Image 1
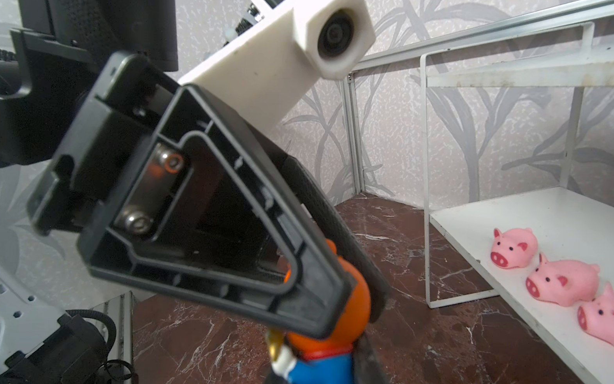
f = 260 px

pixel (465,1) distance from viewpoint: 525 mm
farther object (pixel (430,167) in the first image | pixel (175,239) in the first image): Pixel (430,167) in the first image
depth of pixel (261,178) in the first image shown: 77 mm
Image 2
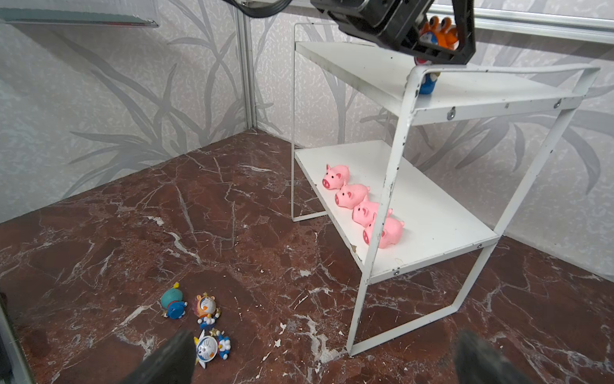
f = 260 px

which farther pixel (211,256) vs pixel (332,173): Pixel (211,256)
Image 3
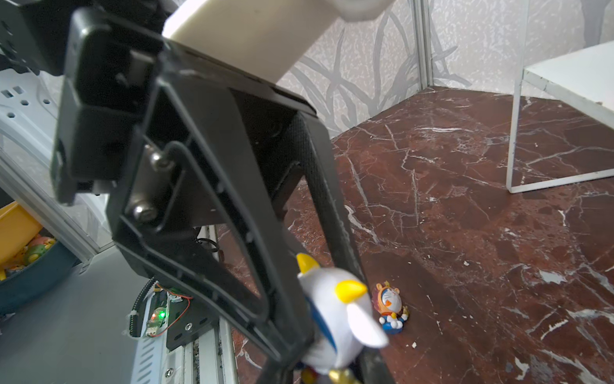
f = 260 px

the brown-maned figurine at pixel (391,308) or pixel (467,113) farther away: Pixel (467,113)
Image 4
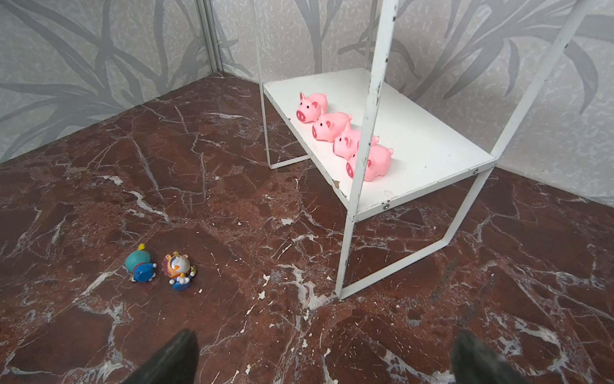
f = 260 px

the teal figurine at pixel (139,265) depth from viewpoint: 368 mm
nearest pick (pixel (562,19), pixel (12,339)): Pixel (12,339)
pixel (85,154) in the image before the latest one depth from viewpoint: 90 mm
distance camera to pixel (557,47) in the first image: 432 mm
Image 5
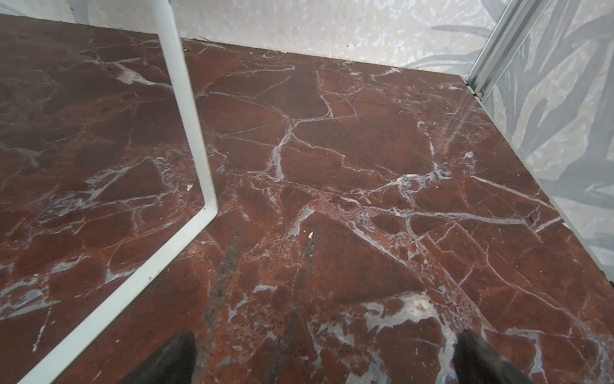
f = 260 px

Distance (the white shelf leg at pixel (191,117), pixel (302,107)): 177 mm
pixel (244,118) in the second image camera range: 1024 mm
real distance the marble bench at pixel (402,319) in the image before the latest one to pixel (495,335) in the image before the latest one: 118 mm
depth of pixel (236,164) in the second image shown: 784 mm
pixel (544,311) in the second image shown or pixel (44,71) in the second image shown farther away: Pixel (44,71) in the second image shown
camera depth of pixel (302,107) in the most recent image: 300 mm
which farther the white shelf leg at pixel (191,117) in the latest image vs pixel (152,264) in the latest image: Pixel (152,264) in the latest image
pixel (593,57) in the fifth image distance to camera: 285 mm
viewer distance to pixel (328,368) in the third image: 75 mm
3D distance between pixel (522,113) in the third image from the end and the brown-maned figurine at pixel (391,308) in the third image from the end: 492 mm
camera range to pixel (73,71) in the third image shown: 79 mm
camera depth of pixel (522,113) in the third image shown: 506 mm
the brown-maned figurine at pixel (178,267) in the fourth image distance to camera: 364 mm
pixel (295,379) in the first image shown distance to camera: 71 mm
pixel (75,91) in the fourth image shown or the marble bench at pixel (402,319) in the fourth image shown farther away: Pixel (75,91) in the fourth image shown
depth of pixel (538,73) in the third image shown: 259 mm
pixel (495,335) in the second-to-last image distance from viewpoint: 322 mm
